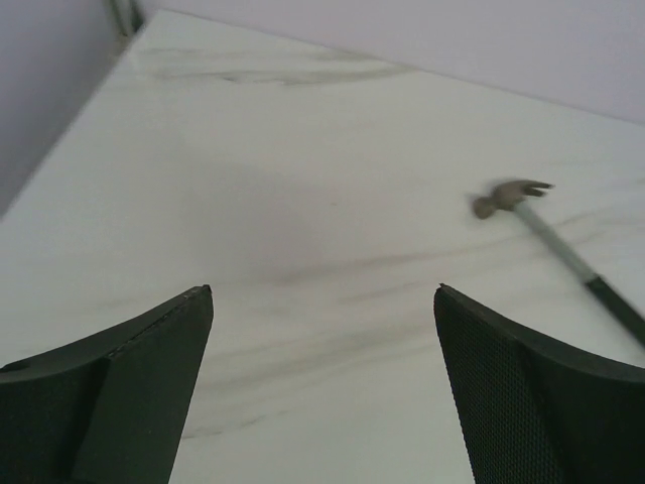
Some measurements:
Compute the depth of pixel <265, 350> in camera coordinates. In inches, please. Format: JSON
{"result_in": 11.3}
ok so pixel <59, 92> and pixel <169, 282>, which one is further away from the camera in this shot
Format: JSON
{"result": "pixel <59, 92>"}
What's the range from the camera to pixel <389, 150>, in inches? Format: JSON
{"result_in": 15.4}
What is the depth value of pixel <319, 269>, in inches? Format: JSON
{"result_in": 12.7}
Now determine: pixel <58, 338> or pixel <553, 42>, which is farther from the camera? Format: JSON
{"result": "pixel <553, 42>"}
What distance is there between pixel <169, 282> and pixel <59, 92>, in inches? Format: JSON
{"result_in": 10.8}
